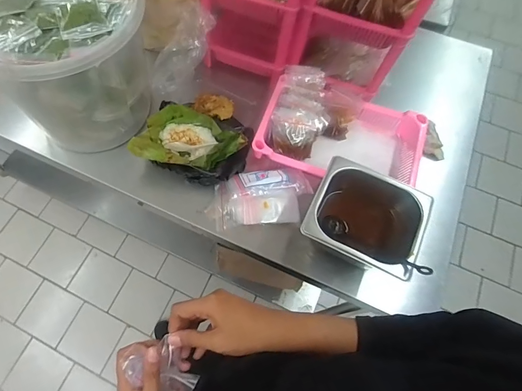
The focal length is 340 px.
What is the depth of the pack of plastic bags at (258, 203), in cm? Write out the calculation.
Edges: (210, 203), (313, 193)
Physical size ≈ 19.0 cm
Size in the image = √((313 - 210)² + (203 - 193)²) = 103 px
Depth = focal length × physical size / size in the image = 340 × 19.0 / 103 = 62.7 cm
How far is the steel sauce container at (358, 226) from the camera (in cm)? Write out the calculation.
Edges: (304, 216), (433, 273)
Physical size ≈ 24.8 cm
Size in the image = √((433 - 304)² + (273 - 216)²) = 141 px
Depth = focal length × physical size / size in the image = 340 × 24.8 / 141 = 59.8 cm
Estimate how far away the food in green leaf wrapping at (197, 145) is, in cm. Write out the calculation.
Edges: (129, 141), (251, 141)
Physical size ≈ 24.5 cm
Size in the image = 251 - 129 = 122 px
Depth = focal length × physical size / size in the image = 340 × 24.5 / 122 = 68.3 cm
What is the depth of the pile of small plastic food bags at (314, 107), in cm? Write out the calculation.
Edges: (323, 71), (291, 158)
Physical size ≈ 18.3 cm
Size in the image = √((323 - 291)² + (158 - 71)²) = 93 px
Depth = focal length × physical size / size in the image = 340 × 18.3 / 93 = 66.9 cm
